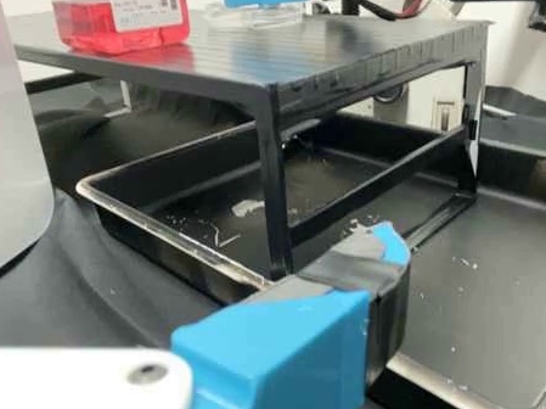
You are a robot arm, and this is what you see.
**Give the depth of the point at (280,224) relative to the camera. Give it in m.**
0.279

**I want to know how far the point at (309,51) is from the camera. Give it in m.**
0.323

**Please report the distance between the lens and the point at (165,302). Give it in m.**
0.369

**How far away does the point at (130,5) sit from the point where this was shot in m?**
0.359

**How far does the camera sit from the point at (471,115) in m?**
0.428

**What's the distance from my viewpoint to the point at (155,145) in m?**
0.671

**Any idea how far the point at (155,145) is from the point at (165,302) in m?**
0.338

